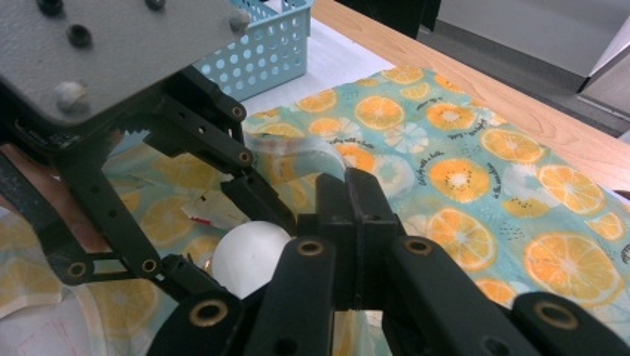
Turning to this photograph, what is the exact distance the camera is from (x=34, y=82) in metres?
0.077

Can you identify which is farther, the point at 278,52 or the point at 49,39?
the point at 278,52

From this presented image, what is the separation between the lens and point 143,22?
0.297 ft

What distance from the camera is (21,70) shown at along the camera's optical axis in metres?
0.076

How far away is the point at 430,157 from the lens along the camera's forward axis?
292mm

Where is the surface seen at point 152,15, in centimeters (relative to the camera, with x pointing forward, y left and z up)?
(9.2, 4.7, 4.7)

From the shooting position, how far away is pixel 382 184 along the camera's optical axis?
27.5cm

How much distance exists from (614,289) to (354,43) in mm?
369

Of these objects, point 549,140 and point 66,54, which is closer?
point 66,54

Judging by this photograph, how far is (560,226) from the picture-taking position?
0.778 feet

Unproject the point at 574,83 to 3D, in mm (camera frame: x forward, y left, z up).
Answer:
(1335, -1083, 391)

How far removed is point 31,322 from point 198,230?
11.8cm

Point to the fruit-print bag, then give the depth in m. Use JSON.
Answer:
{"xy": [462, 184], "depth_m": 0.270}

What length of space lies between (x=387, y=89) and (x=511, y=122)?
142mm

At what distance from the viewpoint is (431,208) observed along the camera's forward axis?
0.256 meters

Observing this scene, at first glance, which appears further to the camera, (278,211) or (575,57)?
(575,57)

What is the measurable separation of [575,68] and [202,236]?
64.75 inches

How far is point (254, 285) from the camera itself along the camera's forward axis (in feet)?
0.465
